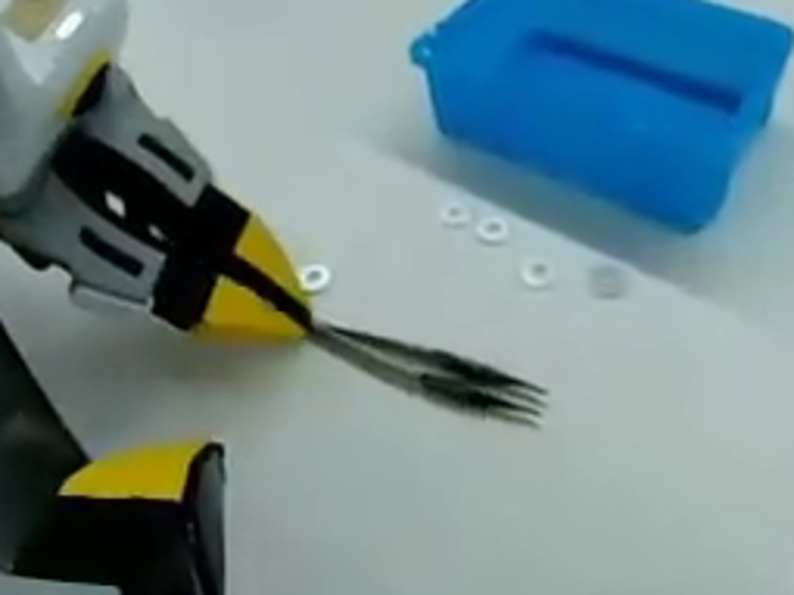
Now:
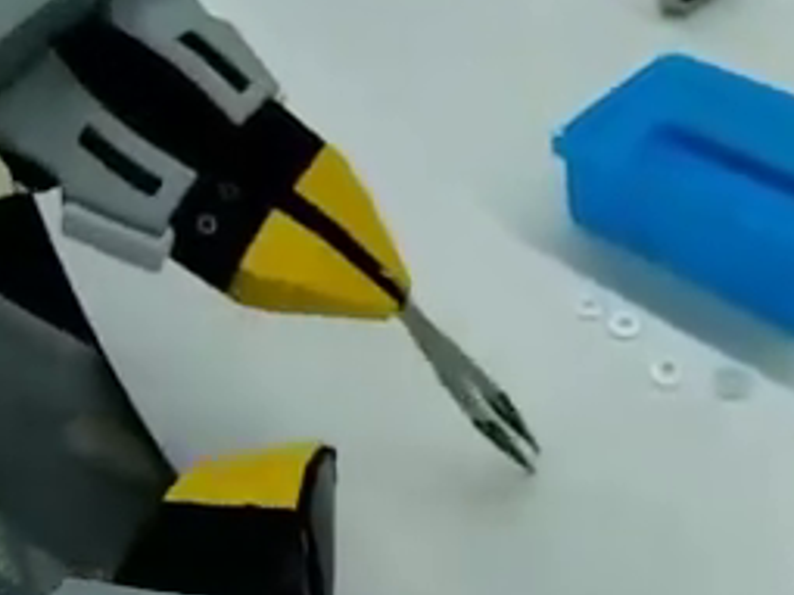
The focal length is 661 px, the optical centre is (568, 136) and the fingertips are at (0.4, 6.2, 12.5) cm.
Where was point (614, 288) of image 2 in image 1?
[483, 194]
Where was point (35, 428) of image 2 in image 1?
out of view
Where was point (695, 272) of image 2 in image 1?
[567, 173]
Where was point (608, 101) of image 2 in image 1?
[471, 7]
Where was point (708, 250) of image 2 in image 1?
[573, 146]
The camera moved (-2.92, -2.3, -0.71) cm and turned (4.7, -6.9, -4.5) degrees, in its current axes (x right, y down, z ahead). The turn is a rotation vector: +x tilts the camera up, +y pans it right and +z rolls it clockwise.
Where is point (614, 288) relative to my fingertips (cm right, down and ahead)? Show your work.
Match in image 1: (483, 194)
Lens distortion: small
Corrected for the turn = (483, 194) rotated by (-4.7, 6.9, 4.5) degrees = (556, 245)
Disparity in x = 556 - 614 = -58 px
Pixels from centre = 556 - 568 = -12 px
Depth = (focal length × move right - pixels from centre × move ahead) / disparity = (661 × (-2.92) - (-12) × (-0.71)) / (-58) = (-1930.12 - 8.52) / (-58) = -1938.64 / (-58) = 33.4 cm
Right of the camera = (x - centre x) × depth / focal length = (614 - 568) × 33.4 / 661 = 2.3 cm
Down from the camera = (y - centre y) × depth / focal length = (288 - 136) × 33.4 / 661 = 7.7 cm
From the fingertips = (right, down, depth) - fingertips = (2.3, 7.7, 33.4) - (0.4, 6.2, 12.5) = (1.9, 1.5, 20.9) cm
Would closing now pinch that exact spot? no
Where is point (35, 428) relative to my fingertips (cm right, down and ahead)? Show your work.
Match in image 1: out of view, so can't triangulate
Depth ≈ 20.3 cm
Right of the camera ≈ -24.0 cm
Down from the camera ≈ 13.1 cm
From the fingertips = (right, down, depth) - fingertips = (-24.0, 13.1, 20.3) - (0.4, 6.2, 12.5) = (-24.4, 6.9, 7.8) cm
Would closing now pinch that exact spot? no
